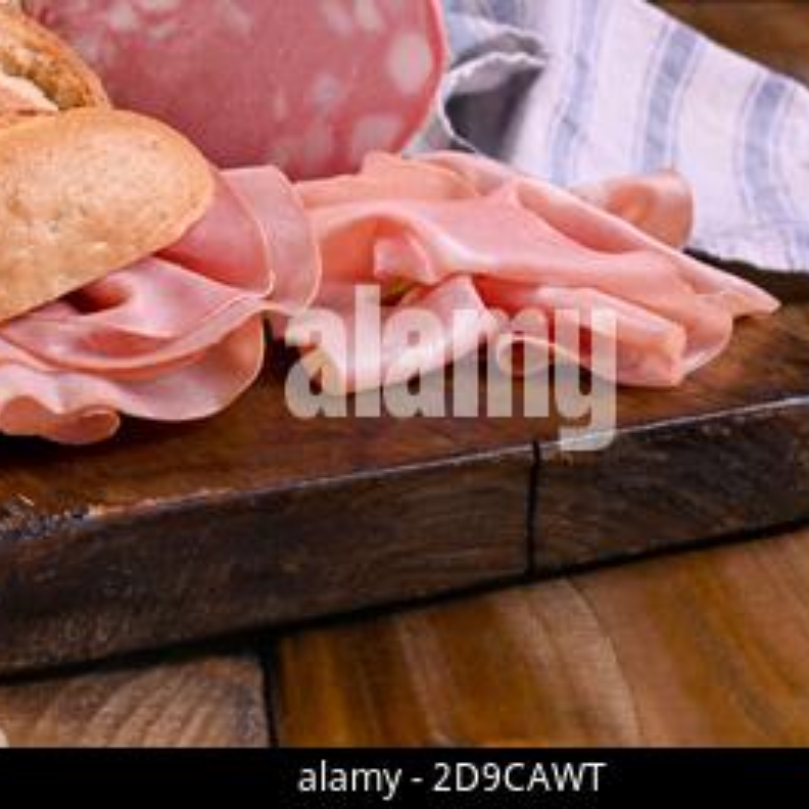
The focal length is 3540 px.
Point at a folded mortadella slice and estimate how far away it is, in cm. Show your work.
Position in the image: (510, 271)
Edge pixels: (326, 258), (773, 301)
Span in pixels = √((773 - 326)² + (301 - 258)²) = 449 px
Actual span ≈ 12.0 cm
Distance = focal length × actual span / span in pixels = 3540 × 12.0 / 449 = 94.6 cm
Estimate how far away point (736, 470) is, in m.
0.909
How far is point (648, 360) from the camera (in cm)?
91.7
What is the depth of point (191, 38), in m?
1.016
